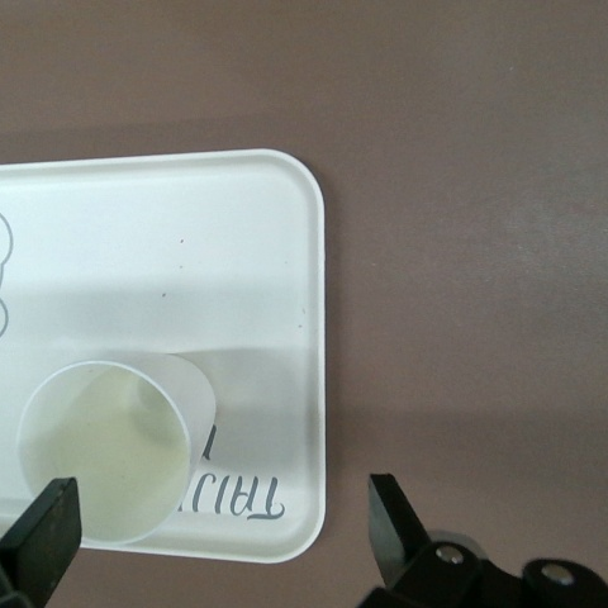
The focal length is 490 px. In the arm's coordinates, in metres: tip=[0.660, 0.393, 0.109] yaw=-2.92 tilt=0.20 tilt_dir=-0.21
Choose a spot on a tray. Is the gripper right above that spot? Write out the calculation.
Tray: pixel (166, 241)
Spot straight below the gripper: (271, 407)
Gap right in the image ~ -0.058 m
Gap up in the image ~ 0.094 m
Image right, in the arm's axes = (cos(yaw), sin(yaw)) = (cos(-2.92), sin(-2.92)) = (-0.976, -0.220)
Image up, in the arm's axes = (-sin(yaw), cos(yaw)) = (0.220, -0.976)
Move = gap right * image right + gap up * image up = -0.058 * (-0.976, -0.220) + 0.094 * (0.220, -0.976) = (0.077, -0.079) m
Goal = tip + move = (0.660, 0.393) + (0.077, -0.079) = (0.737, 0.314) m
Length of the move = sqrt(0.077**2 + (-0.079)**2) = 0.110 m
Lined up (within 0.02 m)? 0.110 >= 0.02, so no
